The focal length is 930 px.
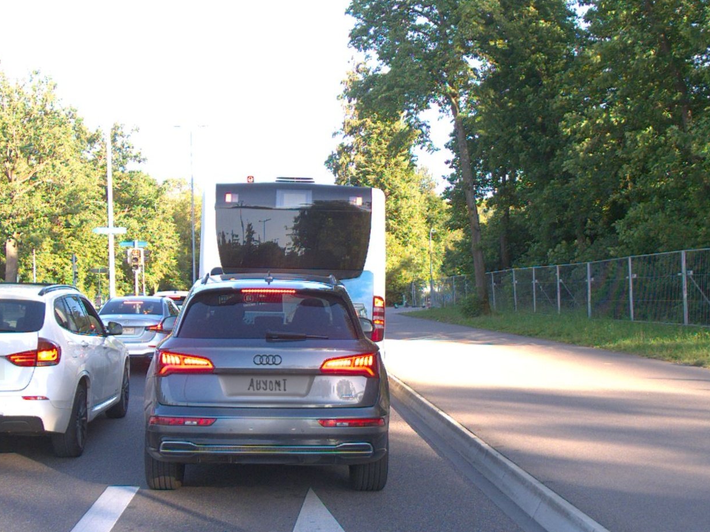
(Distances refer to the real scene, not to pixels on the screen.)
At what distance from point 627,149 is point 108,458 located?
23.9 meters

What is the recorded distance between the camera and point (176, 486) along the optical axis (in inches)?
260

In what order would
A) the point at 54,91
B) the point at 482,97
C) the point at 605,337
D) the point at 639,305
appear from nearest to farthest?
1. the point at 605,337
2. the point at 639,305
3. the point at 482,97
4. the point at 54,91

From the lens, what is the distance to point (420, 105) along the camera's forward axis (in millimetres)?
40523

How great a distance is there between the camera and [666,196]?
29495 millimetres

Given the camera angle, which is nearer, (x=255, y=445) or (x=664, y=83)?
(x=255, y=445)

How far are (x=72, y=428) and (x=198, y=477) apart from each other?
1664 mm

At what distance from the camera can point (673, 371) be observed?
14.4 m

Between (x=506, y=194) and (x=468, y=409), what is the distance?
37980 mm

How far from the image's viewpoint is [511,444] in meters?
8.45

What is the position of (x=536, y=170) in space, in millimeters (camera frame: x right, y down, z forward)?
(7561, -3768, 39436)

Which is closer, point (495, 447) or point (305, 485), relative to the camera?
point (305, 485)

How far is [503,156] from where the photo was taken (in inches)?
1718

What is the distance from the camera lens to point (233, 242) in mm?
12172

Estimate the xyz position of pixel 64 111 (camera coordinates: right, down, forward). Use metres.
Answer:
(-21.88, -11.12, 69.21)

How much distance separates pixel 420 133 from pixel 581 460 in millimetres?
34560

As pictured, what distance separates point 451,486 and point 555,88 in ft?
113

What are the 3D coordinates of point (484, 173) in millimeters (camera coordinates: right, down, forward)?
(6663, -4550, 48825)

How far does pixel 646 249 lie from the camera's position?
1136 inches

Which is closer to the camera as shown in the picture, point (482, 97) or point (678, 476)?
point (678, 476)

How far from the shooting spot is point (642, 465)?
7.34m

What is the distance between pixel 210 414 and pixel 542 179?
35015 millimetres

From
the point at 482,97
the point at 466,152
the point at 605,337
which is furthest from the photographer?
the point at 466,152
